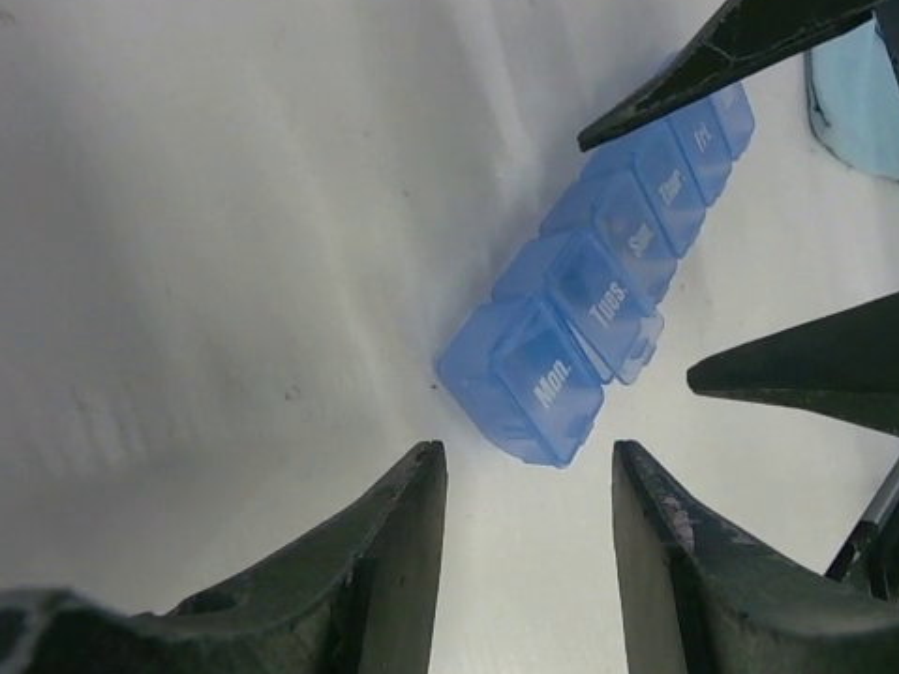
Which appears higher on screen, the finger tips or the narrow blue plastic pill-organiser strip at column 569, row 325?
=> The narrow blue plastic pill-organiser strip at column 569, row 325 is higher in the 2D image.
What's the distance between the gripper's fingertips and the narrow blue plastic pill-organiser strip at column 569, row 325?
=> I'd put it at 4.9 centimeters.
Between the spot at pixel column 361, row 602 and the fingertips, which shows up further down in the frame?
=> The spot at pixel column 361, row 602 is further down in the frame.
